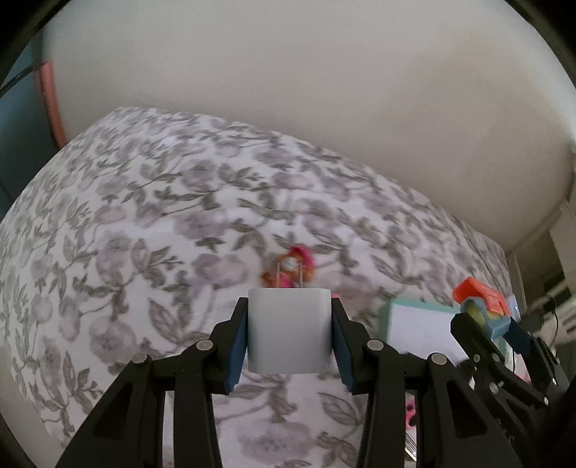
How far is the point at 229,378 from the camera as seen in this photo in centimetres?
6.5

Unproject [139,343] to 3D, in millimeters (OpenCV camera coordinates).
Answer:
(-160, 104, 185)

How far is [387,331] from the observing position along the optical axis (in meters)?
0.217

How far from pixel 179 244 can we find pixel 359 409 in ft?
0.959

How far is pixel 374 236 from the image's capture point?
313 mm

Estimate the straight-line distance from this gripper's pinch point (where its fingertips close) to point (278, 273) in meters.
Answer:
0.114

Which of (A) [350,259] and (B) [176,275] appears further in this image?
(A) [350,259]

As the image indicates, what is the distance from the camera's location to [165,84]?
1.333ft

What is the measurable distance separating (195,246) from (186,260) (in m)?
0.022

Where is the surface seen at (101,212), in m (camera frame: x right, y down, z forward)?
(-0.295, -0.056, 0.257)

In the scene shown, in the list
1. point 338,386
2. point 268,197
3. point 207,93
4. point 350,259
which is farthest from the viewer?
point 207,93

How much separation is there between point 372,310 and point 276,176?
0.251m

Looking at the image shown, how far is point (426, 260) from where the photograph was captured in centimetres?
31.1

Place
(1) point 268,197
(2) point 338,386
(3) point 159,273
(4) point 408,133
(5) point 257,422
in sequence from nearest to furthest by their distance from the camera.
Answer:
(5) point 257,422, (2) point 338,386, (3) point 159,273, (1) point 268,197, (4) point 408,133

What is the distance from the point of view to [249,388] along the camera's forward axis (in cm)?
18.8

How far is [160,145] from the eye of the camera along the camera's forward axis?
359mm

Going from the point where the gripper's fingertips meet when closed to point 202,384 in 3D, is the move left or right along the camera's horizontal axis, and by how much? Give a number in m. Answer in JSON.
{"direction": "left", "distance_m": 0.026}

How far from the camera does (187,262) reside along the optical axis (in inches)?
9.73

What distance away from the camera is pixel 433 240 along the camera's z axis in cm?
34.8

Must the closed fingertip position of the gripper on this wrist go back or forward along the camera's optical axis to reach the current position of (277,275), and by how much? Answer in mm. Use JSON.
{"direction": "forward", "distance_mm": 109}

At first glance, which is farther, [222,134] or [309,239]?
[222,134]

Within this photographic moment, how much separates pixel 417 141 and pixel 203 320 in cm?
49.7

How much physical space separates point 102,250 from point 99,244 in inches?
0.52

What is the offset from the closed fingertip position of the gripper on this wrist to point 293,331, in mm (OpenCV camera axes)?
(3, 4, -33)

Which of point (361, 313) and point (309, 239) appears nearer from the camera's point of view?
point (361, 313)

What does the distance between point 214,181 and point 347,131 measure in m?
0.295

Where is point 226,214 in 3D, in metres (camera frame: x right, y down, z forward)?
(-0.080, -0.044, 0.283)
